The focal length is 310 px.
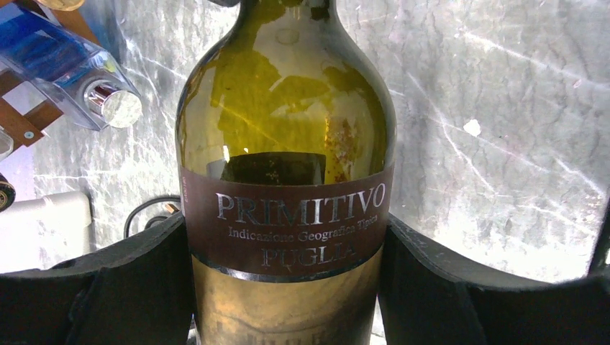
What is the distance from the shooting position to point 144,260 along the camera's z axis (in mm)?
82

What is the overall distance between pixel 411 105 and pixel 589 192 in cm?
11.2

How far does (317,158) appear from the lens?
0.257 ft

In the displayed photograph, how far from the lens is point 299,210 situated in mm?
79

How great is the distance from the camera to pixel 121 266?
7.3 cm

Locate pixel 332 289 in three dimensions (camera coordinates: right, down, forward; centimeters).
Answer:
(0.8, 3.3, 9.0)

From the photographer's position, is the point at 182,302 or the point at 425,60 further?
the point at 425,60

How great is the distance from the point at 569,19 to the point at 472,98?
0.195 ft

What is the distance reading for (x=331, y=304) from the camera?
92 mm

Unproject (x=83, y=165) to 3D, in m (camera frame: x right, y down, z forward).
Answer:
(-0.313, -0.012, 0.435)

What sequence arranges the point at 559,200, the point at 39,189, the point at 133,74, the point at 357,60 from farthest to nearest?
the point at 39,189, the point at 133,74, the point at 559,200, the point at 357,60

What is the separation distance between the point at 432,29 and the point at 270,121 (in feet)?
0.574

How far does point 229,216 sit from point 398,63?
0.592 ft

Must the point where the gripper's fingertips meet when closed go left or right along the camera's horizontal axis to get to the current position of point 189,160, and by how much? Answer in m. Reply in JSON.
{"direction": "left", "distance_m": 0.026}

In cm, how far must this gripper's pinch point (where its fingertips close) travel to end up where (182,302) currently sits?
6.2

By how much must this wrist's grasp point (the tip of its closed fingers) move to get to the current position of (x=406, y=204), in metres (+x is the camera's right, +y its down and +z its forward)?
(0.080, 0.004, 0.073)

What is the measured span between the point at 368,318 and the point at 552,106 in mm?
164

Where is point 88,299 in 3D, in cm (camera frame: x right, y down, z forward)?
(-4.3, 2.5, 6.1)

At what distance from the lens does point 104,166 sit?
0.409m

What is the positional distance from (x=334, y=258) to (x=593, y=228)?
17.8 cm

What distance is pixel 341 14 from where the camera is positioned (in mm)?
230

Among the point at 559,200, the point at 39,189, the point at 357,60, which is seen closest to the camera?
the point at 357,60

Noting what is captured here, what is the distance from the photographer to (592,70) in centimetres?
16.6

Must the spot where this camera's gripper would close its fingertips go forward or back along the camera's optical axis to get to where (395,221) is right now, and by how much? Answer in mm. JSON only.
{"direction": "back", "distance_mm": 33}

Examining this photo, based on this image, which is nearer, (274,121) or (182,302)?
(274,121)

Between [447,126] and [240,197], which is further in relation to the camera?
[447,126]

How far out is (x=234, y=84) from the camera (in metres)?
0.080
